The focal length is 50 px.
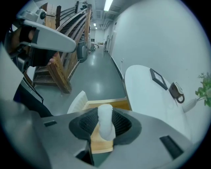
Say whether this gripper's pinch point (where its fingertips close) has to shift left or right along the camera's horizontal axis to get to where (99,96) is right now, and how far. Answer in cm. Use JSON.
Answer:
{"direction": "left", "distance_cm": 10.5}

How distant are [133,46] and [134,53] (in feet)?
0.479

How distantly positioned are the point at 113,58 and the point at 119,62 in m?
0.700

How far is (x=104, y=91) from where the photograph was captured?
101.1 cm

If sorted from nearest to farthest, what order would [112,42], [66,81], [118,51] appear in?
[66,81] < [118,51] < [112,42]

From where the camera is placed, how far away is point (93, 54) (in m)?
2.407

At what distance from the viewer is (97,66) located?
1603 millimetres

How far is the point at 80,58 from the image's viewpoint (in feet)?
5.021

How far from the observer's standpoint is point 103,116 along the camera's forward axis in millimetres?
89

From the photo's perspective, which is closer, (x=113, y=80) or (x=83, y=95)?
(x=83, y=95)

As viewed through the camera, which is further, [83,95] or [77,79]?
[77,79]

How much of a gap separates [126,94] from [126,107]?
0.240 metres

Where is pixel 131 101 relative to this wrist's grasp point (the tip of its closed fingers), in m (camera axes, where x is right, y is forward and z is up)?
(0.069, 0.001, 0.009)

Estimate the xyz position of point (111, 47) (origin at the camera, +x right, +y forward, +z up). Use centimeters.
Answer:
(34.4, 222.5, 186.3)

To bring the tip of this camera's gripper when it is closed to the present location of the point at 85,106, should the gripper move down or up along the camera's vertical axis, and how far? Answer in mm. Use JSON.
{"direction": "down", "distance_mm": 51}

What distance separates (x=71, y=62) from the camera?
1.025 metres

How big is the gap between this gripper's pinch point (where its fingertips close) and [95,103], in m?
0.125

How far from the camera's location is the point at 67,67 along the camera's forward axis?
2.964 ft

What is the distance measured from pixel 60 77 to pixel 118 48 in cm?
183.8

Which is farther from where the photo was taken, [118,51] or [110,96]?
[118,51]

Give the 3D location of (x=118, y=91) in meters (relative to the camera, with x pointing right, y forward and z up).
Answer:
(0.300, 1.066, -0.180)

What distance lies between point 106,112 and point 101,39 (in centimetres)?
512.1

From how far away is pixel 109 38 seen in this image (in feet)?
8.149

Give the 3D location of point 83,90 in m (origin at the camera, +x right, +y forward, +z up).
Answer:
(-0.437, 0.948, -0.144)

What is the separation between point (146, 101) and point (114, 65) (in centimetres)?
187.4

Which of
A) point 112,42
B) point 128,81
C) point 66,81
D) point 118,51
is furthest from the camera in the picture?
point 112,42

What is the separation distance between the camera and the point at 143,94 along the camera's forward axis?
126mm
